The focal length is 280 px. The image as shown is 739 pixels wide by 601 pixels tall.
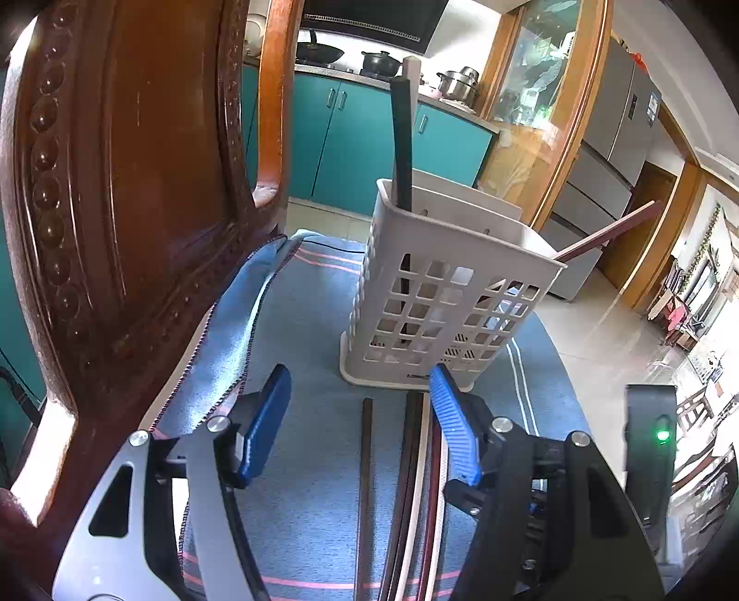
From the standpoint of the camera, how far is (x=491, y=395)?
275 mm

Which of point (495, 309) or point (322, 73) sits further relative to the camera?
point (322, 73)

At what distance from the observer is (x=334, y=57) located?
1.232 metres

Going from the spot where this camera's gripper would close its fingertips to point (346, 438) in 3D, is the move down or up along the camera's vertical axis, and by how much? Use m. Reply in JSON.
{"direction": "down", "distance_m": 0.077}

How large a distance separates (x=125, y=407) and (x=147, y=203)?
0.385ft

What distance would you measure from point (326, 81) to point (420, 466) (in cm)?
158.0

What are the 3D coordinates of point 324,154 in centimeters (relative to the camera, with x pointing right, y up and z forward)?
(-18.5, 78.5, 139.8)

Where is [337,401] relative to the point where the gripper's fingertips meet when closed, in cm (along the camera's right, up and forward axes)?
(-1.9, -5.5, 10.8)

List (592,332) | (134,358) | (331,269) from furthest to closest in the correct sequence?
1. (592,332)
2. (331,269)
3. (134,358)

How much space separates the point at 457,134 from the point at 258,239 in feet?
4.703

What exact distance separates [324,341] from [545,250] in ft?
0.769

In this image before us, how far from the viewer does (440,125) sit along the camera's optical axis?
4.136 feet

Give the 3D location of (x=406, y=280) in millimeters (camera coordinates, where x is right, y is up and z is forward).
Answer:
(37, 14, 216)

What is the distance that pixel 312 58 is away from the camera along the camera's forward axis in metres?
1.173

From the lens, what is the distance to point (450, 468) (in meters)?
0.205

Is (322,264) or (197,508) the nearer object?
(197,508)

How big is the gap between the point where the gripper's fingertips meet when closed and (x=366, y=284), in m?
0.103

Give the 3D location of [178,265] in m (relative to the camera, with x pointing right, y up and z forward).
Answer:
(-0.123, 0.023, 0.165)

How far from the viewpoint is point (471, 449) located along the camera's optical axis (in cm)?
7.0

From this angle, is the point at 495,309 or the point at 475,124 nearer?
the point at 495,309

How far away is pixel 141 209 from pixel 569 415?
44.8 cm

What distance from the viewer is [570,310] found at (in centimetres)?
173.6

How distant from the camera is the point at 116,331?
0.355ft

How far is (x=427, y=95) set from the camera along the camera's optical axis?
4.066 ft

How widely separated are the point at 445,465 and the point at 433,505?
0.041 meters

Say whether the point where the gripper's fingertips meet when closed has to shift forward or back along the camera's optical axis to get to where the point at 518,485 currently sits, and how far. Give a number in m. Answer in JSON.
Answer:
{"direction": "back", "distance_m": 0.081}

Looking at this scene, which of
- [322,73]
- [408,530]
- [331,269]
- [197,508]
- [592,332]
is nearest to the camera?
[197,508]
